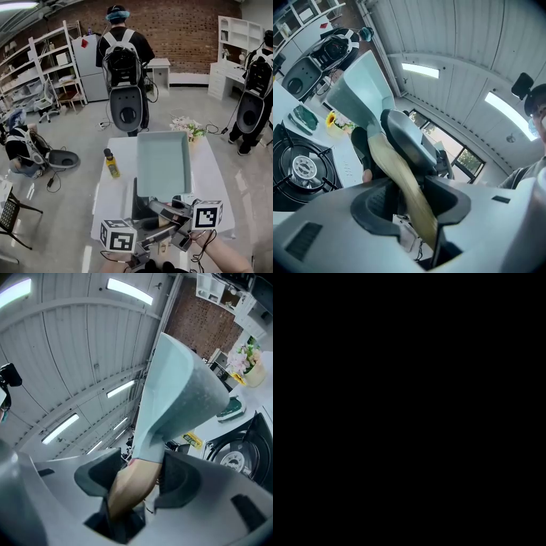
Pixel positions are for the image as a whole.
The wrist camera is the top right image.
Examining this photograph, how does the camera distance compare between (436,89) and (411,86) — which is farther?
(411,86)

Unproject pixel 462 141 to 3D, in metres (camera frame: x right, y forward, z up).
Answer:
(1.999, 2.713, -0.211)

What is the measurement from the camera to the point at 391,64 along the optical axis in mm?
2703

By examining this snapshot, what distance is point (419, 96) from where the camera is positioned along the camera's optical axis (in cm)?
334.3

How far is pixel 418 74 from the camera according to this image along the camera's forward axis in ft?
7.75

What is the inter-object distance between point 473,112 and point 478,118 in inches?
9.00

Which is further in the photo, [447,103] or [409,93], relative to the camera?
[409,93]

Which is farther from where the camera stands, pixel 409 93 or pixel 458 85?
pixel 409 93

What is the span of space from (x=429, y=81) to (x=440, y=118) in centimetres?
137.1

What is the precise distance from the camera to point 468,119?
87.10 inches

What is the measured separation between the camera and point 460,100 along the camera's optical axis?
6.418ft

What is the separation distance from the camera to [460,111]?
226.5 centimetres

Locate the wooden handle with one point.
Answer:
[400,175]

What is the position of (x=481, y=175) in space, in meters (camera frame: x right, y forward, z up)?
(2.692, 2.222, -1.467)

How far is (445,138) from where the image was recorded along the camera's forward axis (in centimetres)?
300.0

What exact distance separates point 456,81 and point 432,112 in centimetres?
155.5

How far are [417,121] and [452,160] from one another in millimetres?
2095

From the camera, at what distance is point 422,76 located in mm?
2335
